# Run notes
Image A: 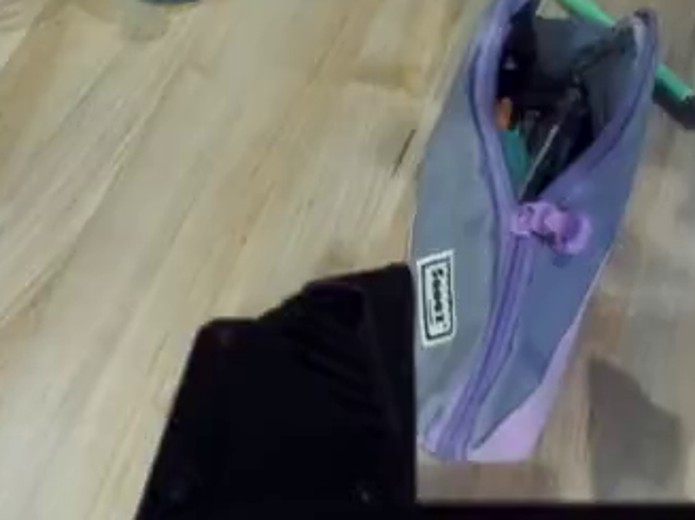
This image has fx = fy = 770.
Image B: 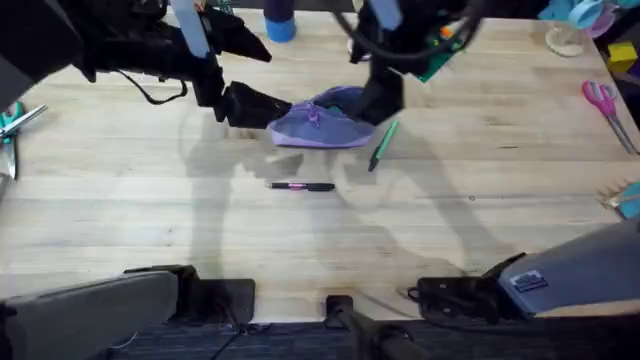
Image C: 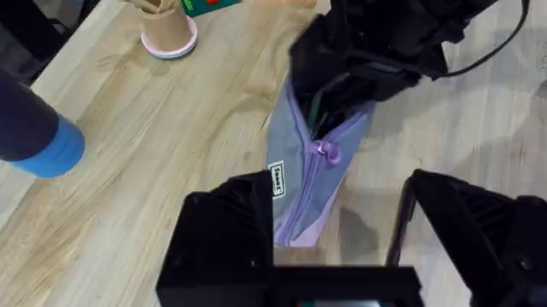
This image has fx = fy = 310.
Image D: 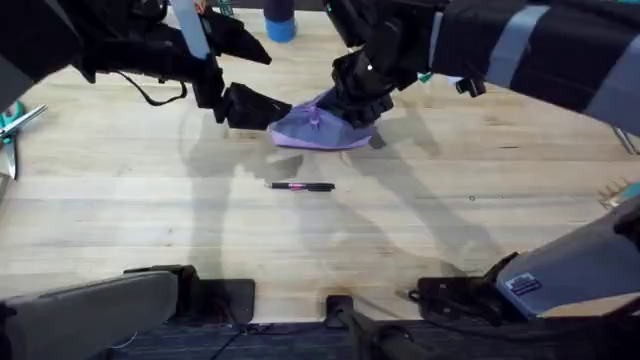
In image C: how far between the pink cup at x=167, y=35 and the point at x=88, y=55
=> around 13.1 cm
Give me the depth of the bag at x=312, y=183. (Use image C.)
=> around 29.9 cm
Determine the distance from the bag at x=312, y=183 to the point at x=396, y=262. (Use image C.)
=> around 14.9 cm
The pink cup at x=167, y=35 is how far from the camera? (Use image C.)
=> around 41.5 cm
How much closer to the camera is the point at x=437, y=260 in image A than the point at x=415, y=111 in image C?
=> 9.6 cm
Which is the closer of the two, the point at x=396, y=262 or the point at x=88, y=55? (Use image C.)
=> the point at x=396, y=262
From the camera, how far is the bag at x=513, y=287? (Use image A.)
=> around 29.7 cm
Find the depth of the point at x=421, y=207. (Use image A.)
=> around 35.6 cm
